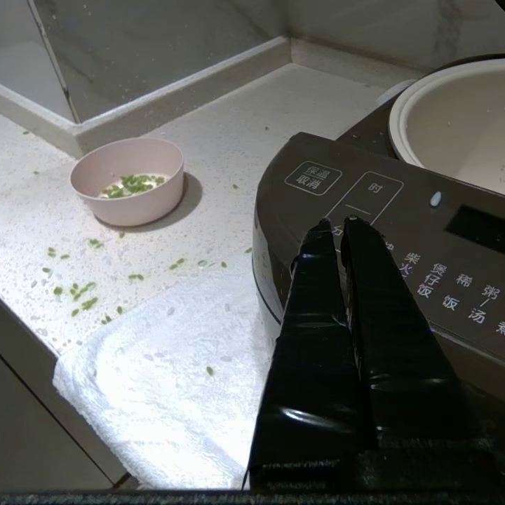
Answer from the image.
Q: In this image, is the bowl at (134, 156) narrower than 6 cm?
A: No.
